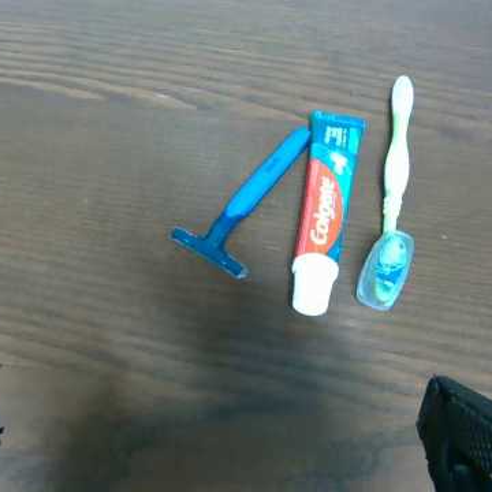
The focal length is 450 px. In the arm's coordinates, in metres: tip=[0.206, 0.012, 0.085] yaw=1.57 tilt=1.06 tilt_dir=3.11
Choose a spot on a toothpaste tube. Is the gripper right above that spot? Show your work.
Toothpaste tube: at (338, 130)
Where the gripper would land: (184, 469)
Offset right in the picture ≈ 0.089 m
Offset up in the picture ≈ 0.185 m
Picture right, in the arm's axes = (cos(yaw), sin(yaw)) = (cos(1.57), sin(1.57)) = (0.001, 1.000)
Picture up, in the arm's axes = (-sin(yaw), cos(yaw)) = (-1.000, 0.001)
Move = offset right × picture right + offset up × picture up = 0.089 × (0.001, 1.000) + 0.185 × (-1.000, 0.001) = (-0.185, 0.089) m
Goal = tip + move = (0.206, 0.012) + (-0.185, 0.089) = (0.021, 0.101) m
Distance to move = √((-0.185)² + 0.089²) = 0.205 m
Lined up (within 0.02 m)? 0.205 ≥ 0.02, so no
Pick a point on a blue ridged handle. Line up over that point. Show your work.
Blue ridged handle: at (256, 189)
Where the gripper would land: (184, 469)
Offset right in the picture ≈ 0.035 m
Offset up in the picture ≈ 0.133 m
Picture right, in the arm's axes = (cos(yaw), sin(yaw)) = (cos(1.57), sin(1.57)) = (0.001, 1.000)
Picture up, in the arm's axes = (-sin(yaw), cos(yaw)) = (-1.000, 0.001)
Move = offset right × picture right + offset up × picture up = 0.035 × (0.001, 1.000) + 0.133 × (-1.000, 0.001) = (-0.133, 0.035) m
Goal = tip + move = (0.206, 0.012) + (-0.133, 0.035) = (0.073, 0.047) m
Distance to move = √((-0.133)² + 0.035²) = 0.138 m
Lined up before moving (within 0.02 m)? 0.138 ≥ 0.02, so no
